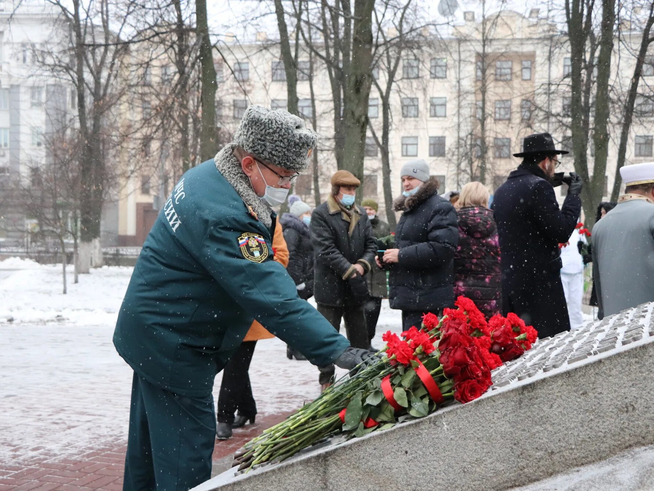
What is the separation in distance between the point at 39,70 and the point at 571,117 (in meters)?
25.2

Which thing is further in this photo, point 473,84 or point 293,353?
point 473,84

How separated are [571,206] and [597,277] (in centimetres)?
52

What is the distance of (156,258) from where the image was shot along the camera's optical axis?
2927 mm

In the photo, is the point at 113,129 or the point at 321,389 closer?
the point at 321,389

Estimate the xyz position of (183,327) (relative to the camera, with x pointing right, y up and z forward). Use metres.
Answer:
(-0.52, -0.30, 2.86)

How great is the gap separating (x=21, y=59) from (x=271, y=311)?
56.8m

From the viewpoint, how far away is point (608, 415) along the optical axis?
7.55 ft

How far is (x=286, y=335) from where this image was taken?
2.68 m

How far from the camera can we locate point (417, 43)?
72.2 feet

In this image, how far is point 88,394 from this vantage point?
743cm

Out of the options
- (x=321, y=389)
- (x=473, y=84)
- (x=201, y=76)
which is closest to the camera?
(x=321, y=389)

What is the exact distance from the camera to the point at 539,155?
541 cm

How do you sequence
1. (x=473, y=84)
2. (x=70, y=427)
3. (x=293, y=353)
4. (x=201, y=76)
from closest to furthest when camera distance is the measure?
(x=70, y=427) → (x=293, y=353) → (x=201, y=76) → (x=473, y=84)

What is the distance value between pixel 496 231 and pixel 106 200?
75.2 ft

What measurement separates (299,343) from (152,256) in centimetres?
69

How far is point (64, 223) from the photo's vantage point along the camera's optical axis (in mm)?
22816

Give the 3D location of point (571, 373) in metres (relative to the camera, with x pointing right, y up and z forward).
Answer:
(0.73, -0.38, 2.32)

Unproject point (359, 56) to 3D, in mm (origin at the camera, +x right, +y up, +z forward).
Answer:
(537, 3172, 13136)

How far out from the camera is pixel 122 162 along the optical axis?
101ft

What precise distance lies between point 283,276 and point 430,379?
0.62 m

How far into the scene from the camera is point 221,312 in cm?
290
